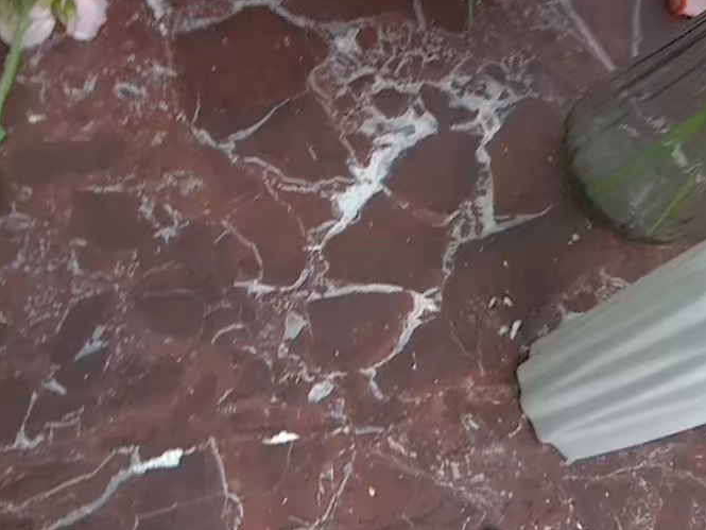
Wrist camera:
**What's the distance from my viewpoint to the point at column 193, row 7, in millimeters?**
407 millimeters.

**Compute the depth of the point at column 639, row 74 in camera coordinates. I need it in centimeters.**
39.5 centimeters.

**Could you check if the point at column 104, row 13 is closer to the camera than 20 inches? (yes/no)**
Yes.

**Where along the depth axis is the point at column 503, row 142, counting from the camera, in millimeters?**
450 millimeters.

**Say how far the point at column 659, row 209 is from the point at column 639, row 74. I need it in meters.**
0.077 meters.

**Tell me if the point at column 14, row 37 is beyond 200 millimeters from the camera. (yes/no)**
Yes.

